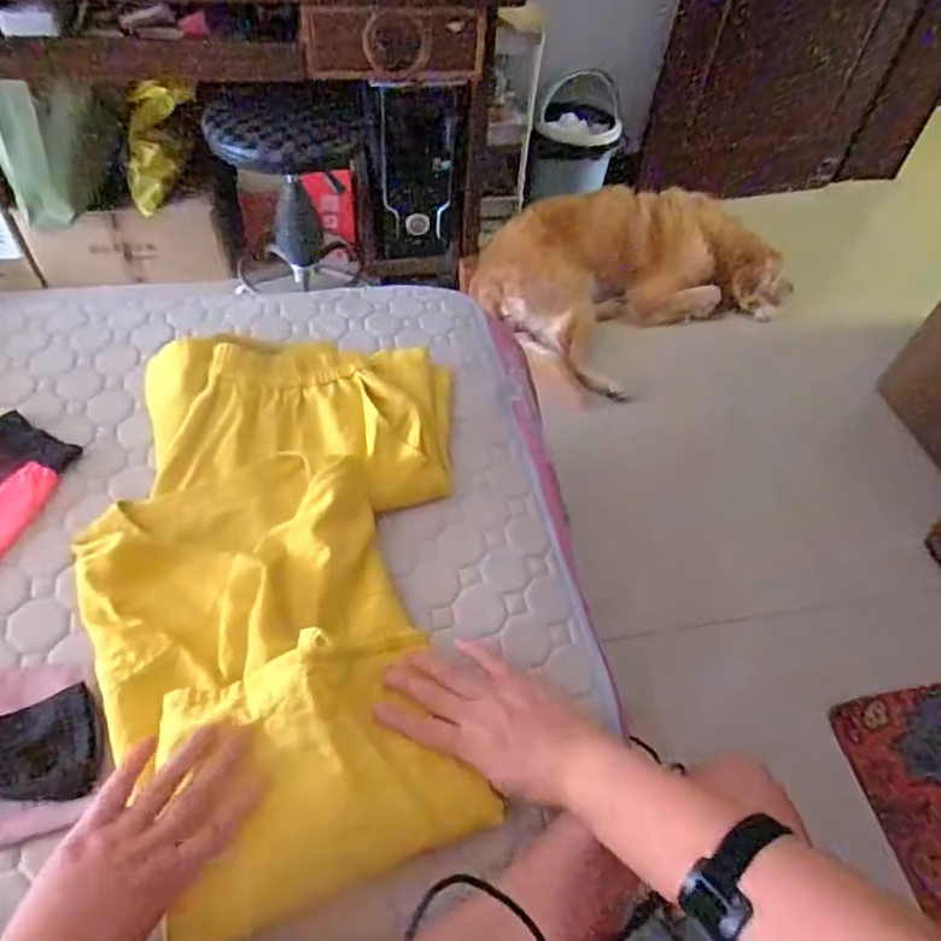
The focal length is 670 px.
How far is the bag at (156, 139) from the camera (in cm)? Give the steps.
Endpoints: (159, 80), (152, 215)
Physical size ~ 30.8 cm
Apparent size = sqrt((159 - 152)**2 + (215 - 80)**2) = 135 px
Distance = focal length * physical size / apparent size = 670 * 30.8 / 135 = 152.9 cm
